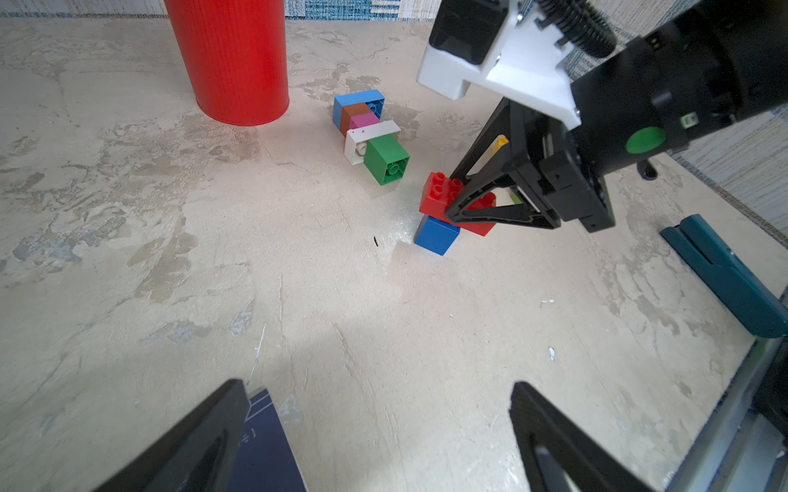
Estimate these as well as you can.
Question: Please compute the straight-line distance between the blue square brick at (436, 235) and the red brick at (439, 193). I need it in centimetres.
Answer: It's about 4.0 centimetres.

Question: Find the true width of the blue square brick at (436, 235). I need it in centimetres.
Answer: I'd estimate 3.4 centimetres.

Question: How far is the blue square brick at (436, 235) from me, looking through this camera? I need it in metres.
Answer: About 0.260 metres from the camera.

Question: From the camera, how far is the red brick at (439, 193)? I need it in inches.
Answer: 9.4 inches, roughly.

